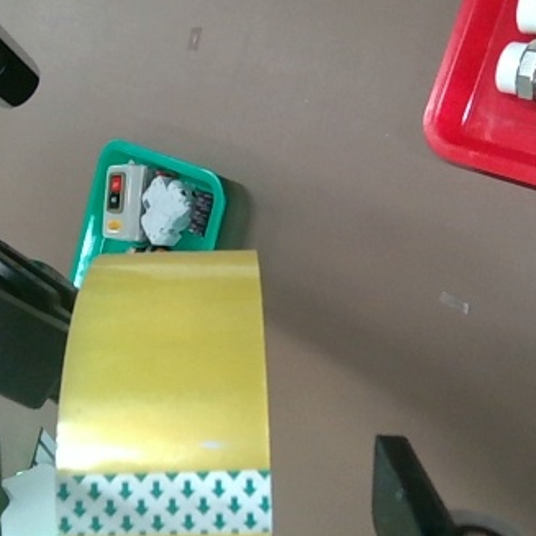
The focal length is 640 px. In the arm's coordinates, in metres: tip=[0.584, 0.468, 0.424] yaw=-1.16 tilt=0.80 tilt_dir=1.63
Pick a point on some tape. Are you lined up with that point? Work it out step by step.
Tape: at (166, 379)
Spot straight below the gripper: (231, 439)
Gap right in the image ≈ -0.018 m
Gap up in the image ≈ 0.016 m
Image right, in the arm's axes = (cos(yaw), sin(yaw)) = (cos(-1.16), sin(-1.16)) = (0.399, -0.917)
Image up, in the arm's axes = (-sin(yaw), cos(yaw)) = (0.917, 0.399)
Move = gap right · image right + gap up · image up = -0.018 · (0.399, -0.917) + 0.016 · (0.917, 0.399) = (0.007, 0.023) m
Goal = tip + move = (0.584, 0.468) + (0.007, 0.023) = (0.591, 0.491) m
Length of the move = √(0.007² + 0.023²) = 0.024 m
Lined up (within 0.02 m)? 0.024 ≥ 0.02, so no
